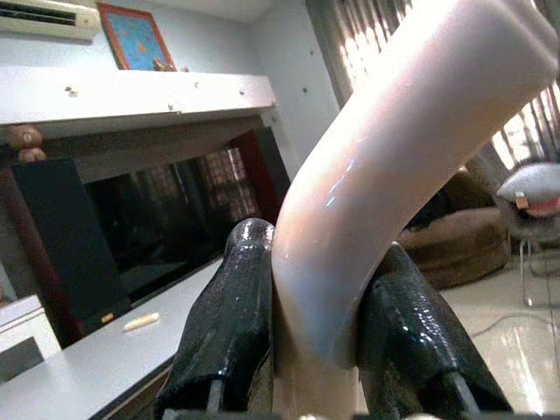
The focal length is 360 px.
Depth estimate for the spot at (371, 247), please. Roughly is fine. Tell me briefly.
The spot at (371, 247) lies at roughly 6 cm from the camera.
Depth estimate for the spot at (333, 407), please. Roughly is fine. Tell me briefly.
The spot at (333, 407) lies at roughly 8 cm from the camera.
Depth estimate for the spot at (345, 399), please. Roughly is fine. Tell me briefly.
The spot at (345, 399) lies at roughly 8 cm from the camera.
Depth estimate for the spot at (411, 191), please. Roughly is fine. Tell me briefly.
The spot at (411, 191) lies at roughly 6 cm from the camera.
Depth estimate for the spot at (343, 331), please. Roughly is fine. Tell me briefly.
The spot at (343, 331) lies at roughly 7 cm from the camera.
